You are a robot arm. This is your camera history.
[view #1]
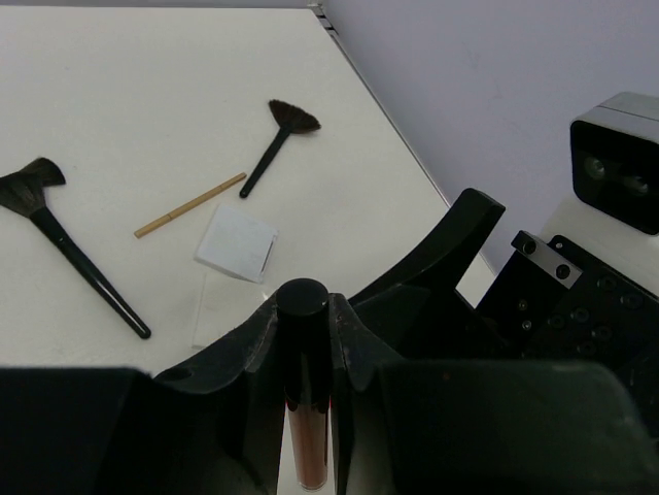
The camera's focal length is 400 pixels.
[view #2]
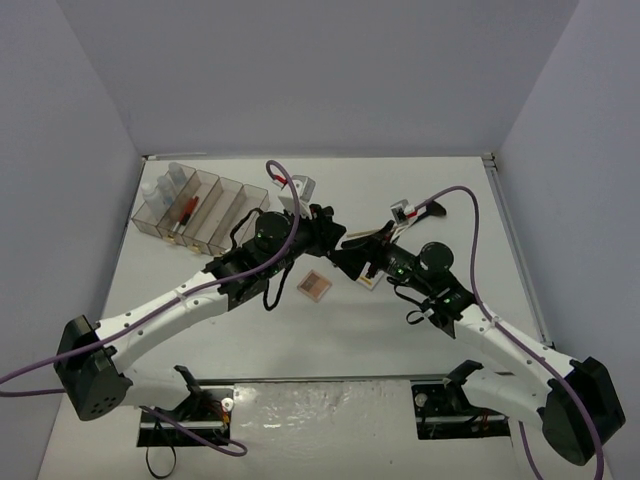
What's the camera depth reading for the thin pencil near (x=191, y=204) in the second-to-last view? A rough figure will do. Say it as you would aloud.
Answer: forty-four centimetres
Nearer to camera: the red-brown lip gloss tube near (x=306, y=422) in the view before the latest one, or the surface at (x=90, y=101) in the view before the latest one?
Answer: the red-brown lip gloss tube near (x=306, y=422) in the view before the latest one
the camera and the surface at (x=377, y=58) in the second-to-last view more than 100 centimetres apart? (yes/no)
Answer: no
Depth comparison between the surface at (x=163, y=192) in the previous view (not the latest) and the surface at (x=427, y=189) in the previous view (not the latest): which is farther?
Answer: the surface at (x=427, y=189) in the previous view (not the latest)
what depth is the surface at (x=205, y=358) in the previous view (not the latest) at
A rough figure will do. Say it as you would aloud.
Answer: eight centimetres
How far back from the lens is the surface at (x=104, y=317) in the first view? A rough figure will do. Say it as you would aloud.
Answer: thirty-six centimetres
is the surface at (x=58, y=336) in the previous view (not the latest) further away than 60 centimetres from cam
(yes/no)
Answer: no
